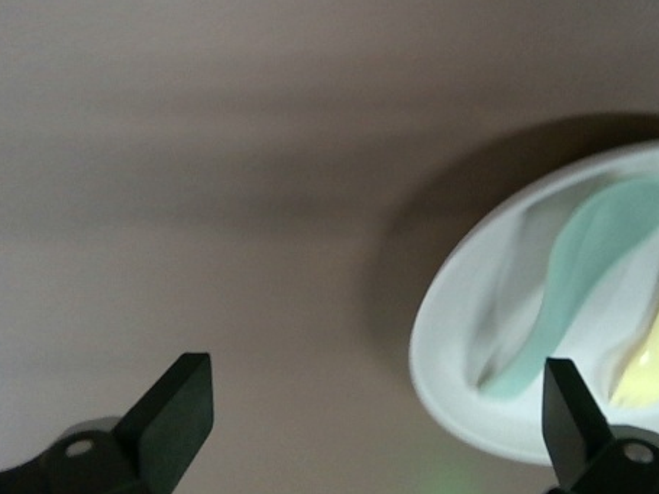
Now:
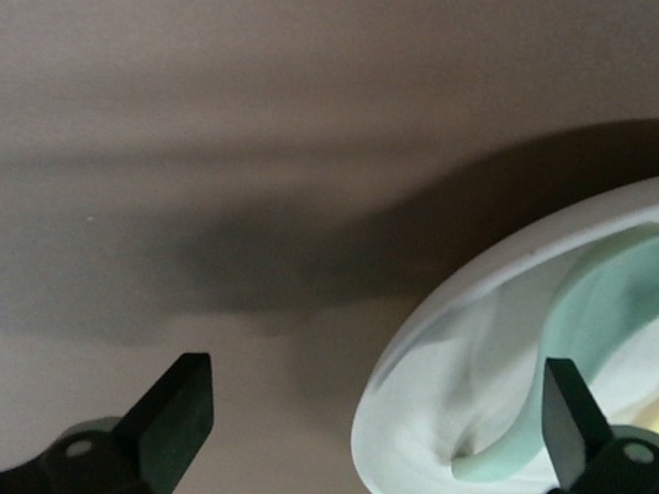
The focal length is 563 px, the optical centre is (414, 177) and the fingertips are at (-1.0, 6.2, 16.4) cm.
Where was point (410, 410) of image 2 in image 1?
[449, 332]
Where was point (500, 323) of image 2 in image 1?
[517, 263]
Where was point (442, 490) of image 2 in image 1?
[471, 412]
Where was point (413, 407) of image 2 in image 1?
[450, 335]
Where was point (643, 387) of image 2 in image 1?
[626, 326]
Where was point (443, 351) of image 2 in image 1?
[475, 284]
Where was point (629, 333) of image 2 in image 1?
[609, 267]
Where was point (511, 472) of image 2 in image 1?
[524, 392]
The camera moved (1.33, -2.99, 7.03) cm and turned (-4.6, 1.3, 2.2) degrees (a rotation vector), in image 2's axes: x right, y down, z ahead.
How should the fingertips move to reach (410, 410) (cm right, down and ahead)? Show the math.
Same point in image 1: (449, 332)
Lens distortion: small
With the camera's turn undone = (449, 332) rotated by (4.6, -1.3, -2.2) degrees = (441, 283)
Parallax in y = 283 - 410 = -127 px
Pixels from centre = 283 - 177 = 106 px
Depth = (focal length * move down - pixels from centre * move ahead) / parallax = (563 * (-2.99) - 106 * 7.03) / (-127) = (-1683.37 - 745.18) / (-127) = -2428.55 / (-127) = 19.1 cm
Right of the camera = (x - centre x) * depth / focal length = (410 - 414) * 19.1 / 563 = -0.1 cm
Down from the camera = (y - centre y) * depth / focal length = (410 - 177) * 19.1 / 563 = 7.9 cm
From the fingertips = (right, down, depth) - fingertips = (-0.1, 7.9, 19.1) - (-1.0, 6.2, 16.4) = (0.9, 1.7, 2.7) cm
Is that point where the fingertips would close? no
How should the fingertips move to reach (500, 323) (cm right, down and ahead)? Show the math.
Same point in image 1: (517, 263)
Lens distortion: small
With the camera's turn undone = (517, 263) rotated by (4.6, -1.3, -2.2) degrees = (505, 213)
Parallax in y = 213 - 323 = -110 px
Pixels from centre = 213 - 177 = 36 px
Depth = (focal length * move down - pixels from centre * move ahead) / parallax = (563 * (-2.99) - 36 * 7.03) / (-110) = (-1683.37 - 253.08) / (-110) = -1936.45 / (-110) = 17.6 cm
Right of the camera = (x - centre x) * depth / focal length = (500 - 414) * 17.6 / 563 = 2.7 cm
Down from the camera = (y - centre y) * depth / focal length = (323 - 177) * 17.6 / 563 = 4.6 cm
From the fingertips = (right, down, depth) - fingertips = (2.7, 4.6, 17.6) - (-1.0, 6.2, 16.4) = (3.7, -1.6, 1.2) cm
Is that point where the fingertips would close? maybe
